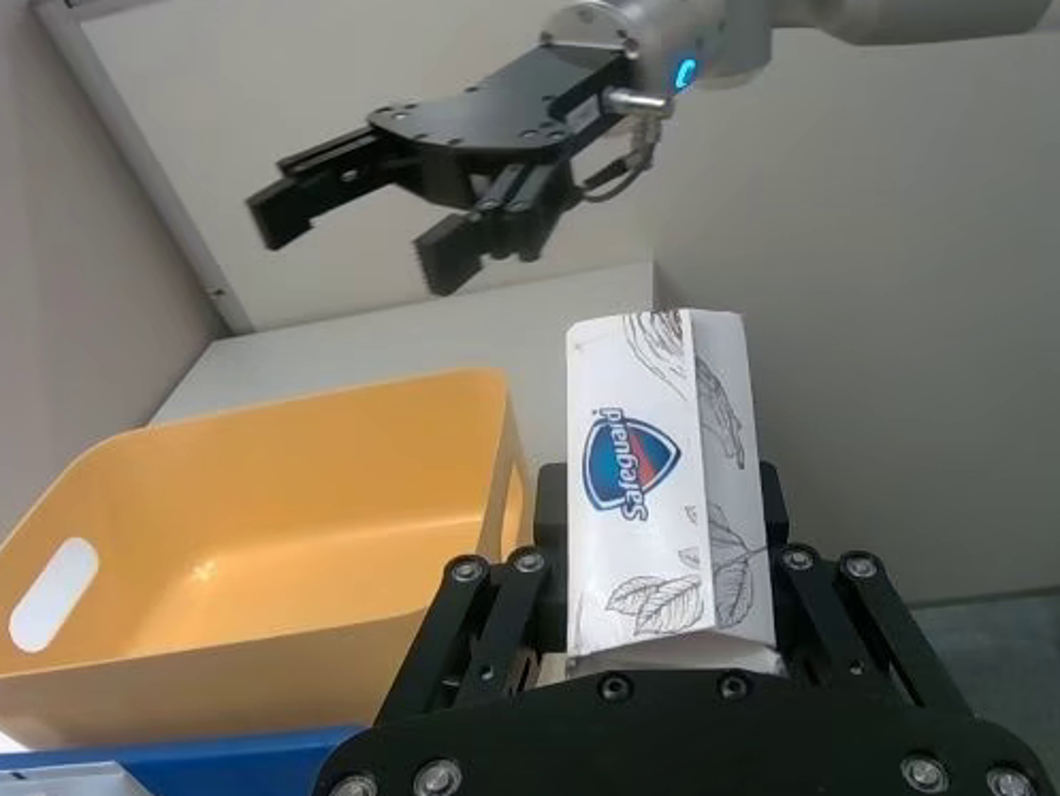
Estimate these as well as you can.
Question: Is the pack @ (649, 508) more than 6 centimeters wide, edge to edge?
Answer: No.

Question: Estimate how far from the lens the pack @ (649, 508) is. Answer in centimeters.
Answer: 14.5 centimeters.

